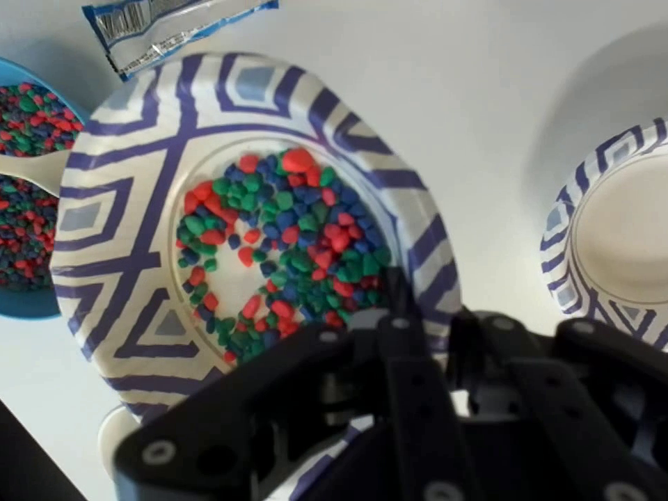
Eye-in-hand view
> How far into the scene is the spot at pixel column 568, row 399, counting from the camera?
9.2 cm.
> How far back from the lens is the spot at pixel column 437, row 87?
32.4 cm.
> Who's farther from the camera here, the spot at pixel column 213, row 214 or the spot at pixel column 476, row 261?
The spot at pixel column 476, row 261.
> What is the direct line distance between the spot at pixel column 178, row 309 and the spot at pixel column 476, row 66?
23.1 cm.
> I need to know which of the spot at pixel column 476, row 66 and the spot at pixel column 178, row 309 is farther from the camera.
The spot at pixel column 476, row 66.
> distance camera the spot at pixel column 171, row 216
20.3 cm.
